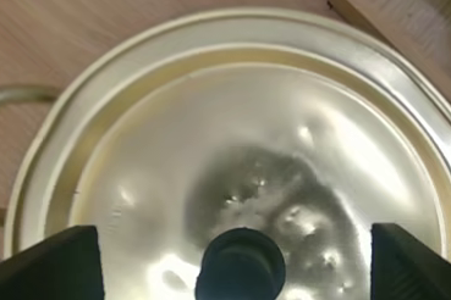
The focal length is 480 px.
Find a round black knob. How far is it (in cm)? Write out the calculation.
Pixel: (238, 278)
Endpoints: (201, 268), (279, 294)
Span in pixels = √((279 - 201)² + (294 - 268)²) = 82 px
Physical span ≈ 2.4 cm
Distance = focal length × physical span / span in pixels = 480 × 2.4 / 82 = 14.0 cm
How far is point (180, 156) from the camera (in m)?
0.17
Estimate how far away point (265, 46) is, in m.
0.16
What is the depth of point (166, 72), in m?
0.16
